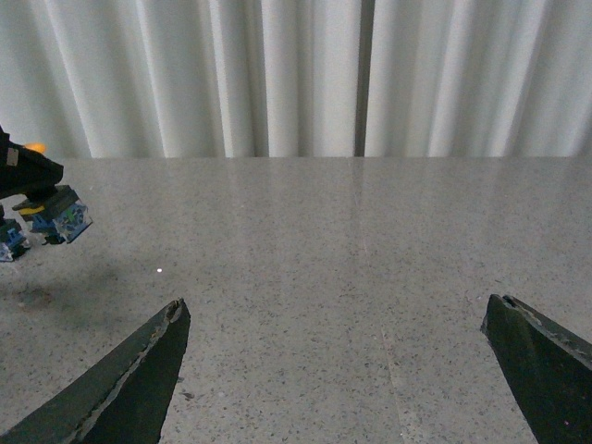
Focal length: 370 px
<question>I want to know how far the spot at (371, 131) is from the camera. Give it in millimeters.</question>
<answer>665</answer>
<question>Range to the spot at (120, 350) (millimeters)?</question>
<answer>77</answer>
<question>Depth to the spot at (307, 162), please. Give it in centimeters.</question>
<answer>65.6</answer>
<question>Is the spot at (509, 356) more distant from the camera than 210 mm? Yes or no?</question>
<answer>no</answer>
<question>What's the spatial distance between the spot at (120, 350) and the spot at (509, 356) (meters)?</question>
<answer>0.091</answer>
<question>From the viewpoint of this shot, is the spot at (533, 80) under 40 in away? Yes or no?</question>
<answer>yes</answer>
